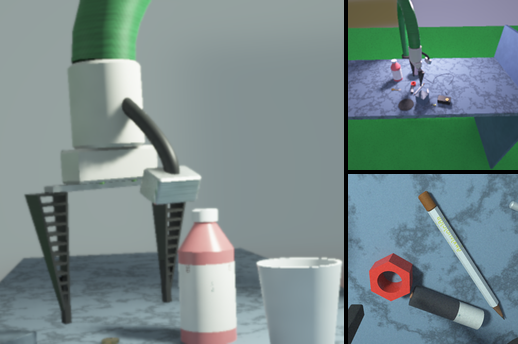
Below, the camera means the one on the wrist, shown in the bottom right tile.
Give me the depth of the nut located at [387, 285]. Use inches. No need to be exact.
7 in
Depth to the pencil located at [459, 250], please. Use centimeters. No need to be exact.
17 cm
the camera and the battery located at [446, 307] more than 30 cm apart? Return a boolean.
False
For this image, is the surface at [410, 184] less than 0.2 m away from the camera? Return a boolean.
True
